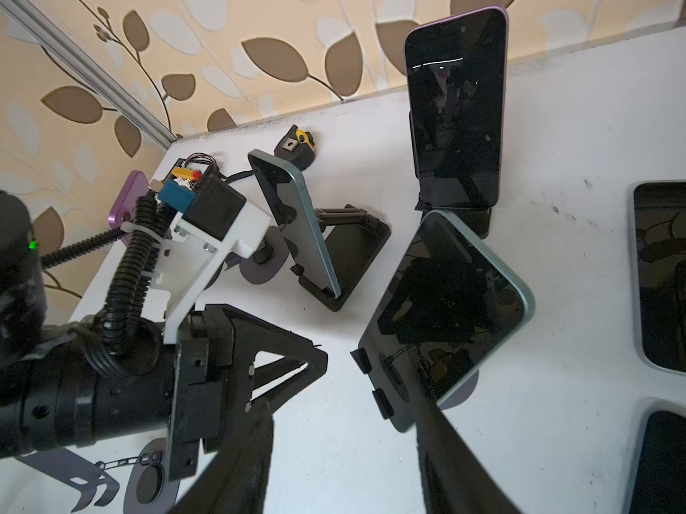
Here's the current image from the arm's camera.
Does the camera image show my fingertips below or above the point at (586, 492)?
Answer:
above
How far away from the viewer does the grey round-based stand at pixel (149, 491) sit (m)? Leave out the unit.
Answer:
0.319
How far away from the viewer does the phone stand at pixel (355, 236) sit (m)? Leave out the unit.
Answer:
0.356
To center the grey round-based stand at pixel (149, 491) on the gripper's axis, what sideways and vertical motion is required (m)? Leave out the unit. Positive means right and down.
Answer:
(-0.214, +0.281)
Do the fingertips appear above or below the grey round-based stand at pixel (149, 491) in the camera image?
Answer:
above
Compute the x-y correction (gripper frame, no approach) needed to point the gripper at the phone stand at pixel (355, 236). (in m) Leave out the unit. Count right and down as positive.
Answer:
(+0.017, +0.060)
